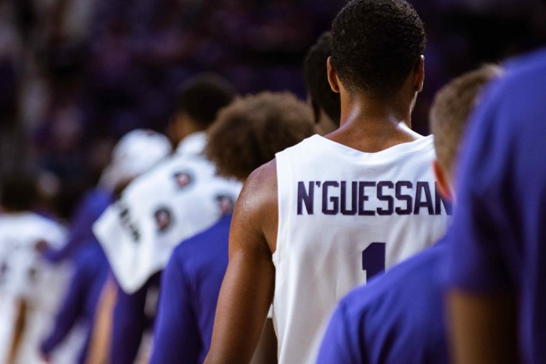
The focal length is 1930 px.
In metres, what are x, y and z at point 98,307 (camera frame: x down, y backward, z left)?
(0.69, -10.59, 0.96)

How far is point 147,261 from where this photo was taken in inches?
280

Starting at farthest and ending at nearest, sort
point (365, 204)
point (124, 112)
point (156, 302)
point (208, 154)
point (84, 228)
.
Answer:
point (124, 112), point (84, 228), point (156, 302), point (208, 154), point (365, 204)

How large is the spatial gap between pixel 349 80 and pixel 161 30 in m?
20.7

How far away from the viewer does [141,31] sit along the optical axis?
2653 cm

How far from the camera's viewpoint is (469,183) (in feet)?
7.72

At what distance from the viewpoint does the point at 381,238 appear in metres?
4.26

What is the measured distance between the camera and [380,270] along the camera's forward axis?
13.9 ft

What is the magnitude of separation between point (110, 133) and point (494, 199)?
67.9ft

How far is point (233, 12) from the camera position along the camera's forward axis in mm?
23919

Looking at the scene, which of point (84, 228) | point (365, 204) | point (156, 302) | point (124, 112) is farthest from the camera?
point (124, 112)

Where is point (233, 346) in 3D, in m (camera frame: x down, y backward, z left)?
(0.37, -4.37, 0.09)

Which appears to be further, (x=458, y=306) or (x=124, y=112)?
(x=124, y=112)

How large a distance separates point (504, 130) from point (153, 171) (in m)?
5.39

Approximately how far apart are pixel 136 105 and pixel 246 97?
1702cm

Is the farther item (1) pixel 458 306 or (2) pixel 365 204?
(2) pixel 365 204

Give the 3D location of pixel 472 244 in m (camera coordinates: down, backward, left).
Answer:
(0.08, -2.38, -0.25)

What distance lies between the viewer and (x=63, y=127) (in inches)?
909

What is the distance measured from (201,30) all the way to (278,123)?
1844cm

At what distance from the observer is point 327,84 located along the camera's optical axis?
5.66 meters

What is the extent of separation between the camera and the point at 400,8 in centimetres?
444

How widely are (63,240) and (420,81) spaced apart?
868cm

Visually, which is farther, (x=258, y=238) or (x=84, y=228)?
(x=84, y=228)
